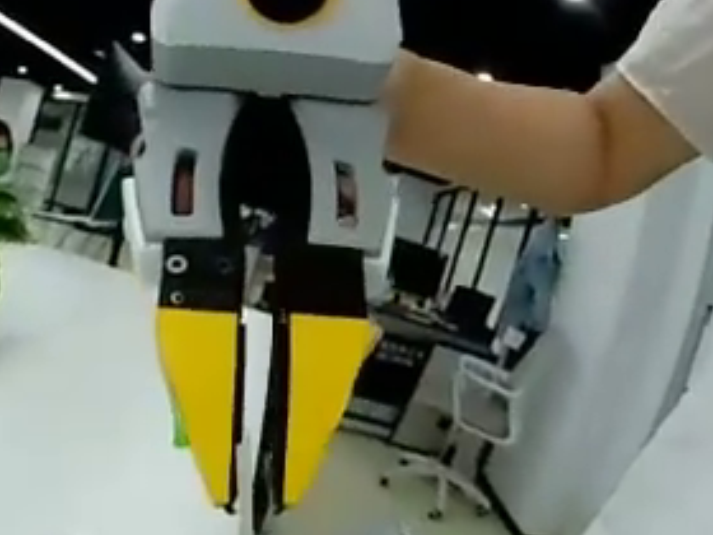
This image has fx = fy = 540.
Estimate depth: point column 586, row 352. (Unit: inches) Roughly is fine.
91 inches
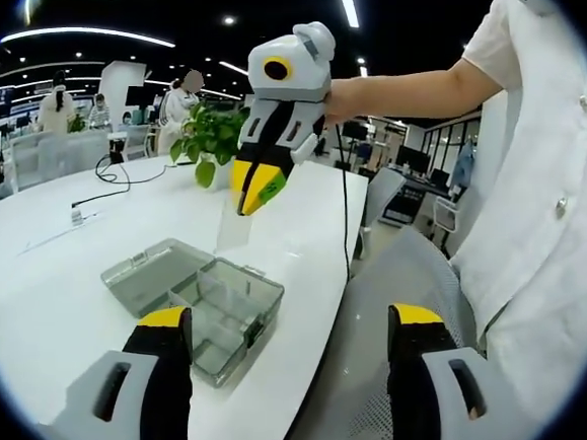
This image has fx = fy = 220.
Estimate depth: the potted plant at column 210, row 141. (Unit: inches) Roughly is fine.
25 inches
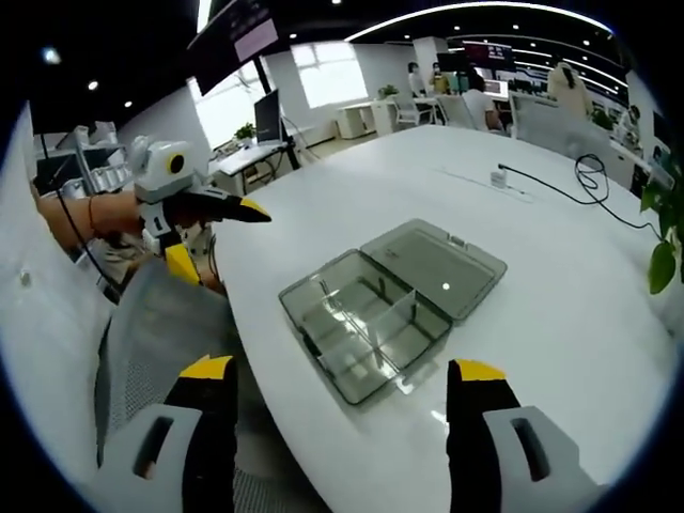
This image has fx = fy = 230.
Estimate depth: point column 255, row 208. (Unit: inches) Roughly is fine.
11 inches
